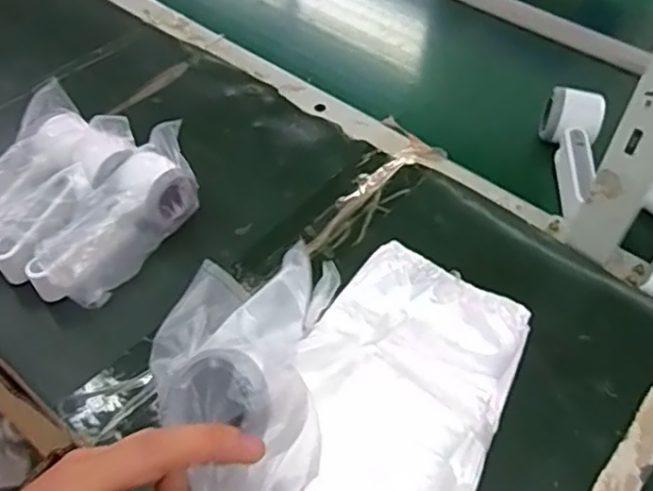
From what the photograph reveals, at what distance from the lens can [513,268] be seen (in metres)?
0.56

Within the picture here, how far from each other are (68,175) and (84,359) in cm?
17.2

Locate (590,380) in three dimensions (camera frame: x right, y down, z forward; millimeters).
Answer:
(211, 108, 511)

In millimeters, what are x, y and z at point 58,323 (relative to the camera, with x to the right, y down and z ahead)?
(-232, 68, 553)

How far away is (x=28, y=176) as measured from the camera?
0.58m

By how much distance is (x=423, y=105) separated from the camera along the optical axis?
232.7 centimetres

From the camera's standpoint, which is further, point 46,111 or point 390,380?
point 46,111

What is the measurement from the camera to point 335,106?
736 mm

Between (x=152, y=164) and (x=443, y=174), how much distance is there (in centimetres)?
28.4

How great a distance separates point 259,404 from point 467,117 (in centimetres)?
203.7

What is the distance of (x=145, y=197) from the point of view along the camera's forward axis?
22.16 inches

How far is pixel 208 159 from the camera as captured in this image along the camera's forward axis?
0.67m

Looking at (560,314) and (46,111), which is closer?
(560,314)

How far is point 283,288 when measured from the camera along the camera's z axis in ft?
1.09

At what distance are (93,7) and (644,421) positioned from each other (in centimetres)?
82.0

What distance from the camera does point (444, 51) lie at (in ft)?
7.29

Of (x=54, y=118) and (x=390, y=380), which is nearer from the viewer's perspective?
(x=390, y=380)

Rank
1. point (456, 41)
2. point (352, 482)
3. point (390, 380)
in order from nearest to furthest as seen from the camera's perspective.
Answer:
point (352, 482) → point (390, 380) → point (456, 41)

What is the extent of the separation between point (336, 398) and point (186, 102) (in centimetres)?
43.2

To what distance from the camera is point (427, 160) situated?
2.193 ft

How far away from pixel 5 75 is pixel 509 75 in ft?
5.52

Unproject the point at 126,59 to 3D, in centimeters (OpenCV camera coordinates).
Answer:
(-24.9, -23.2, 79.5)

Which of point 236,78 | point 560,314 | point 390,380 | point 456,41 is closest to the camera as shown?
point 390,380
